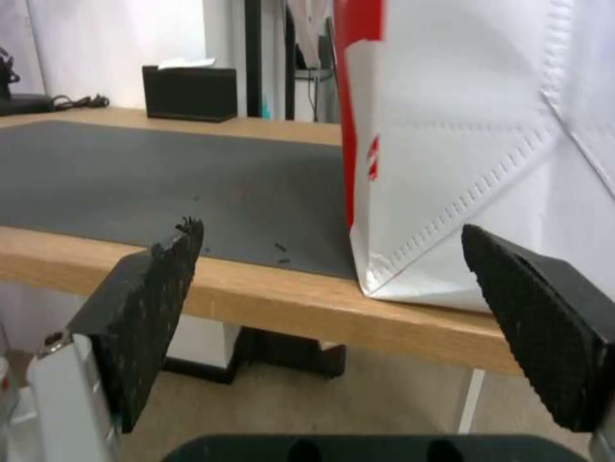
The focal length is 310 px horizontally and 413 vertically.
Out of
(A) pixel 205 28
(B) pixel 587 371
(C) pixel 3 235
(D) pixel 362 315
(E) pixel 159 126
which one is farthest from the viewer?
(A) pixel 205 28

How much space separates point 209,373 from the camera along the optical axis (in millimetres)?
1212

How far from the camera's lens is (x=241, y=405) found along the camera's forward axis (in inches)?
45.19

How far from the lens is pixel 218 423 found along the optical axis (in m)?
1.091

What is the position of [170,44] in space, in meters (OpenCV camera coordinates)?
(-0.397, -0.398, 0.881)

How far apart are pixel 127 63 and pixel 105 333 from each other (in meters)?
1.050

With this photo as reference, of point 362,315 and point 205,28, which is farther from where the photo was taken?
point 205,28

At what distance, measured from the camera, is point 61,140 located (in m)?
0.600

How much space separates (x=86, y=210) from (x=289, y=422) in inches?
36.39

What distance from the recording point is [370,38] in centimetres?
21.1

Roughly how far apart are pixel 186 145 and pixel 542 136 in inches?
22.30

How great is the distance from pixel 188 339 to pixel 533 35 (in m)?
1.238

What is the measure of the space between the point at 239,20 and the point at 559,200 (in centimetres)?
111.8

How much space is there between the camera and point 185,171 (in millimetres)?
486

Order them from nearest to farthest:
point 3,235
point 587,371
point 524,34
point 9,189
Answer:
point 587,371
point 524,34
point 3,235
point 9,189

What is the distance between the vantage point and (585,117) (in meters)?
0.184

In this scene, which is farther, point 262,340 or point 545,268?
point 262,340

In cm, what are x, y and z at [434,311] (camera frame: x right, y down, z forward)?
(9.7, 4.7, 24.5)

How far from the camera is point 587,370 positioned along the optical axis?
2.85 inches

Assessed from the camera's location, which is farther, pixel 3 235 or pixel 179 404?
pixel 179 404

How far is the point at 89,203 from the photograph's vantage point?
38.4 cm

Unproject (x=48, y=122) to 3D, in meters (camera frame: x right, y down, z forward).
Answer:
(-0.607, -0.188, 0.716)

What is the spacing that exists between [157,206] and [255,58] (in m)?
0.720
